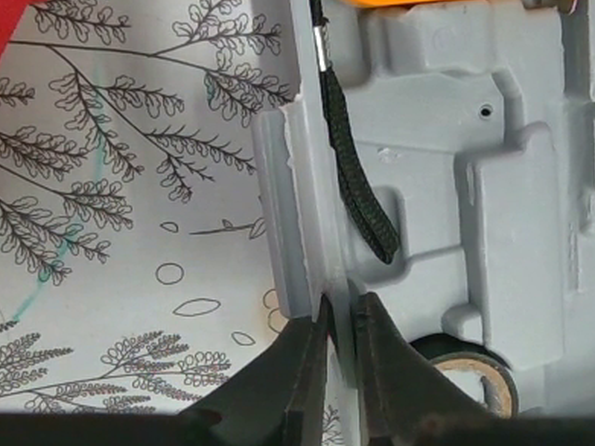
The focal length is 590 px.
Query: How far does the camera sit from the surface at [537, 206]? Use centimetres. Leave out the unit.
Result: 14.8
Query: Which of the surface at [297, 236] and the surface at [265, 417] is at the front, depth-wise?
Result: surface at [265, 417]
Query: Need the farther of the surface at [574, 370] and the surface at [542, 159] from the camera.
Result: surface at [574, 370]
Query: Any idea how far the surface at [542, 159] is from the surface at [139, 369]? Use centimetres. Leave out the unit.
Result: 11.5
